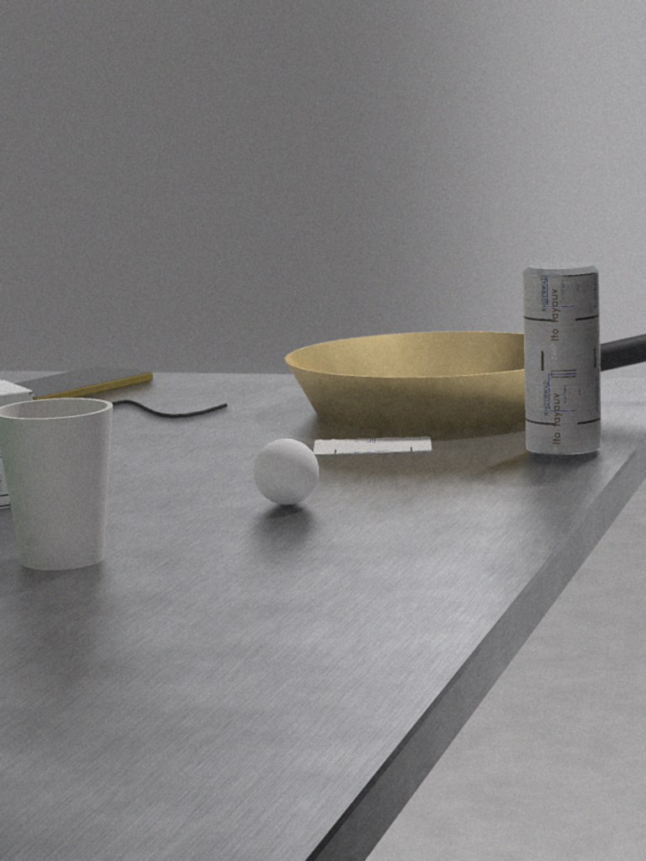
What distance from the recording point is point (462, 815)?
2.82 metres

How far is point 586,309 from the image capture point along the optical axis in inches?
58.77

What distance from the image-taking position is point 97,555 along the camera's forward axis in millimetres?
1265

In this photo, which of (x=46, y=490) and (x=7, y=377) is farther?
(x=7, y=377)

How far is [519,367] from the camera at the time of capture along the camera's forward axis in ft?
5.89

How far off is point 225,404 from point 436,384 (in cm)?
23.2

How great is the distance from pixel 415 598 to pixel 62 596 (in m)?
0.20

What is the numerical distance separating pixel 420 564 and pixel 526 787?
1741 millimetres

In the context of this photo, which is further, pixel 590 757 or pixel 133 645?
pixel 590 757

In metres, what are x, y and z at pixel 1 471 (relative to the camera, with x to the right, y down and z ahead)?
(-0.212, 0.027, 1.418)

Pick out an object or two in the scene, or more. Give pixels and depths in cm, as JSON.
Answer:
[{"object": "card", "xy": [373, 446], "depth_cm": 158.2}, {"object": "phone", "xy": [85, 382], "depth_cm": 187.8}]

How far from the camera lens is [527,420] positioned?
4.996 feet

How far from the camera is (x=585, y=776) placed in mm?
2946

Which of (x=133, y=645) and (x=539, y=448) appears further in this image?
(x=539, y=448)

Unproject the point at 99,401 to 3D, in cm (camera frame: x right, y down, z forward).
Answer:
(-13.3, -1.7, 128.0)

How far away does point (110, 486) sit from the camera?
4.857 feet

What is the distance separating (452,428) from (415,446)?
0.07 m

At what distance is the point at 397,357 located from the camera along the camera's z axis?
1.83 meters
